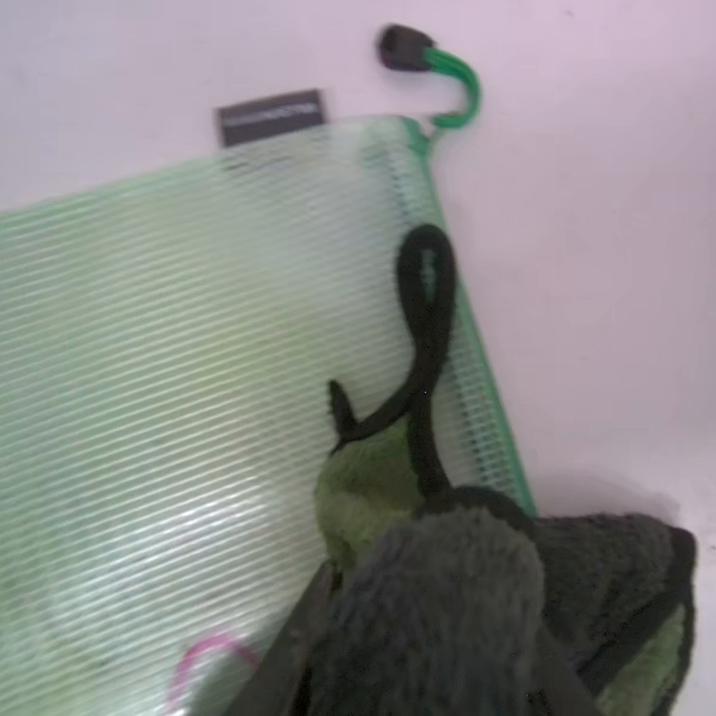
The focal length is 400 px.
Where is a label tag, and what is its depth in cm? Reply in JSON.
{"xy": [265, 117], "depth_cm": 13.5}
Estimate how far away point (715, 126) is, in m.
0.15
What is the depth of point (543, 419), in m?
0.13
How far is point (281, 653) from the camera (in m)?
0.07
